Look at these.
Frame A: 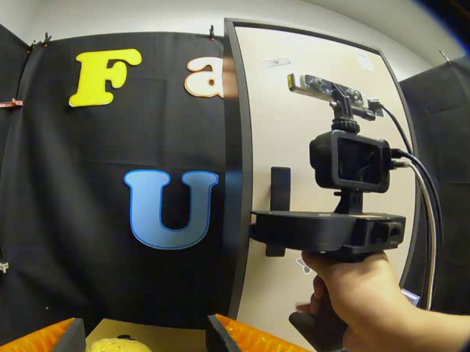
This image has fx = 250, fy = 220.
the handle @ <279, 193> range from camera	38.7 cm
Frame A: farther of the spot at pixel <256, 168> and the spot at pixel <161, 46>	the spot at pixel <161, 46>
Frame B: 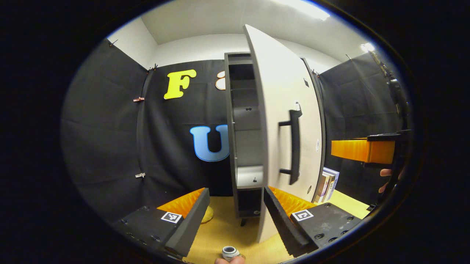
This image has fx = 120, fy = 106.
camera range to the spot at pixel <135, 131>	73.4 cm
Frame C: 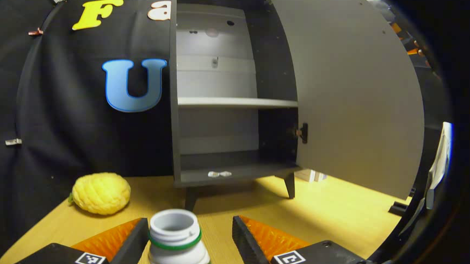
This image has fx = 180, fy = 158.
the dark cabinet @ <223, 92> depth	69.5 cm
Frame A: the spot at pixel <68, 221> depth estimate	71.8 cm
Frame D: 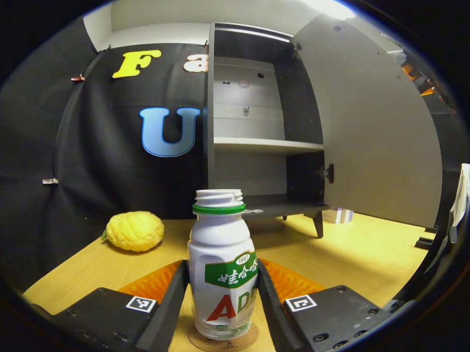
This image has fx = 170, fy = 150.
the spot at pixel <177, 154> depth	77.7 cm
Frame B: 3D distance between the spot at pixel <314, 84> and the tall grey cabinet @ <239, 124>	48.8 cm
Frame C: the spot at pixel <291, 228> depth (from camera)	37.6 cm
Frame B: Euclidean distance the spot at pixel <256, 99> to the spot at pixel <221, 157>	53.3 cm
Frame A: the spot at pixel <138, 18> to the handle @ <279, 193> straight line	119.1 cm
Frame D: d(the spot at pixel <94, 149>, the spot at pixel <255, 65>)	99.0 cm
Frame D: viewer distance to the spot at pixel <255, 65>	71.4 cm
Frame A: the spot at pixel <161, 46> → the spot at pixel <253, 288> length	107.1 cm
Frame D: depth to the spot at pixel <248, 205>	49.8 cm
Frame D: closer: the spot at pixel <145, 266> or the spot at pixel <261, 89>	the spot at pixel <145, 266>
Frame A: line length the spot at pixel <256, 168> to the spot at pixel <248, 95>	14.7 cm
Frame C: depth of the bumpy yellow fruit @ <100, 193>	32.8 cm
